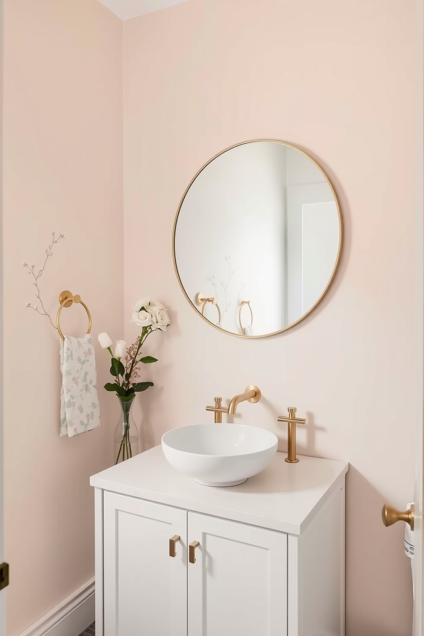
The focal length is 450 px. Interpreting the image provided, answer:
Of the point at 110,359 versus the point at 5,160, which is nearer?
the point at 5,160

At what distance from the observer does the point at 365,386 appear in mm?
1527

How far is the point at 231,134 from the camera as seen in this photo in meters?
1.76

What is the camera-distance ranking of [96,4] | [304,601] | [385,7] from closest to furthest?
[304,601] → [385,7] → [96,4]

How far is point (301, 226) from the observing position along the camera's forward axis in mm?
1619

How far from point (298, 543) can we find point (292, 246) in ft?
3.16

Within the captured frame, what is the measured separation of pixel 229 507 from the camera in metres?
1.22

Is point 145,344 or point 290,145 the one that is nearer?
point 290,145

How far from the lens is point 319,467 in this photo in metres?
1.50

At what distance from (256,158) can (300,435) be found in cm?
104

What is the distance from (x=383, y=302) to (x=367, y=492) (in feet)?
2.09

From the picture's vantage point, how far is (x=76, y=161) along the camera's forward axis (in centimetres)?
178

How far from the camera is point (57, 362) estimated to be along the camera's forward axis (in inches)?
66.4

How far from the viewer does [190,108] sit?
1.85 m

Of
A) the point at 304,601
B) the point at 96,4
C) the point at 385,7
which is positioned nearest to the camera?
the point at 304,601

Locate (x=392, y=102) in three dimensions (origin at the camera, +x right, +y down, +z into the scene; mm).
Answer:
(587, -701, 1479)

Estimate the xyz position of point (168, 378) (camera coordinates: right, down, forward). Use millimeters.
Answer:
(-182, 254, 1910)

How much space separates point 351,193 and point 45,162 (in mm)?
1083

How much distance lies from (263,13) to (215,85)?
0.29 meters

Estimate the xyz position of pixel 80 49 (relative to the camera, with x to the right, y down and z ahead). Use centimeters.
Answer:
(-52, -105, 178)

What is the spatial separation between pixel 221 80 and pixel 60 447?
1.54m

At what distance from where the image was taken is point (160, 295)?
1935 mm

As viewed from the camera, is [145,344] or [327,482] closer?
[327,482]
